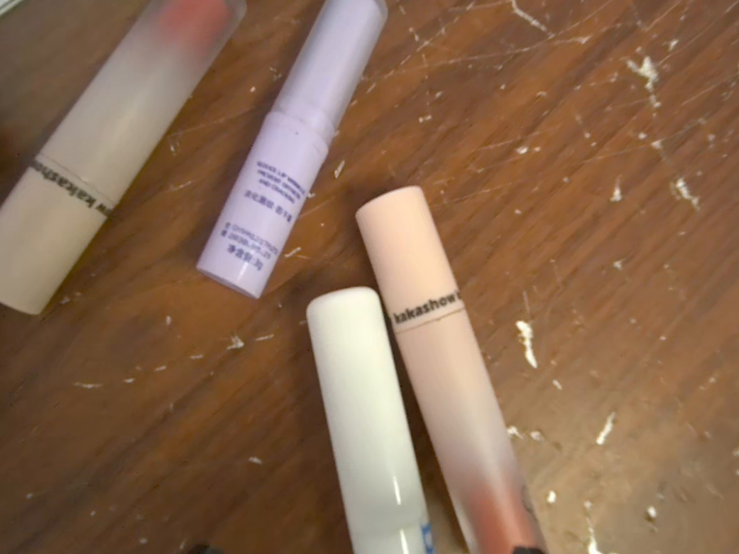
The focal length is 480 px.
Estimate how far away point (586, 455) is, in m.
0.135
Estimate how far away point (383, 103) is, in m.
0.140
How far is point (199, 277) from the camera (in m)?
0.128
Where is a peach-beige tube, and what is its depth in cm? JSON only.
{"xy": [419, 291], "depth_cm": 11.7}
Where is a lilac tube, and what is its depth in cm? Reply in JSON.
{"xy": [297, 134], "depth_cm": 11.8}
